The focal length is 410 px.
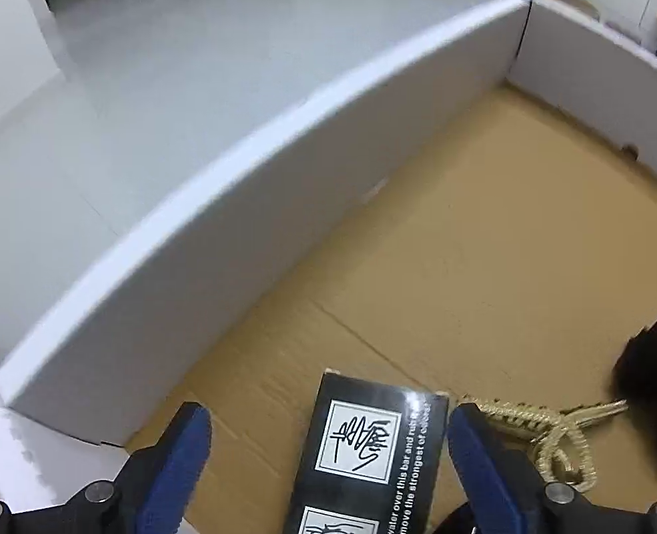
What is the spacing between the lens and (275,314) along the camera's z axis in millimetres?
215

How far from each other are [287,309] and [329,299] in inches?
0.89

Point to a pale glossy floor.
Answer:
(217, 34)

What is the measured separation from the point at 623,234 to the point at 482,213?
0.387 feet

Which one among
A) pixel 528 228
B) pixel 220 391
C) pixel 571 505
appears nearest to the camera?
pixel 571 505

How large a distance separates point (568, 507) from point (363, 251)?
186 millimetres

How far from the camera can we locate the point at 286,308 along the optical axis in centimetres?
21.7

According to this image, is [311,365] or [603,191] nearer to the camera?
[311,365]

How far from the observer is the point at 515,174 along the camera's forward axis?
0.886ft

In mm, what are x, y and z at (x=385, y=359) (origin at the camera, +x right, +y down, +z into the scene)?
(28, 46, 201)

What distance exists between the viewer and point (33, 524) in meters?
0.059

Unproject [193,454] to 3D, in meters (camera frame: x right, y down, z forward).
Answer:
(-0.035, 0.048, 0.095)

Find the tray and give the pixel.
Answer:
(228, 213)

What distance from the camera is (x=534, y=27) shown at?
0.930 feet

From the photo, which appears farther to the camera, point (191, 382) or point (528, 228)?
point (528, 228)

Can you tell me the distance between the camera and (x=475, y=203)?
0.255 meters

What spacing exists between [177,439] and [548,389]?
7.24 inches

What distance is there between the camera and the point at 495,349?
0.662 feet

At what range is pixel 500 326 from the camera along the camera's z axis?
20.9cm
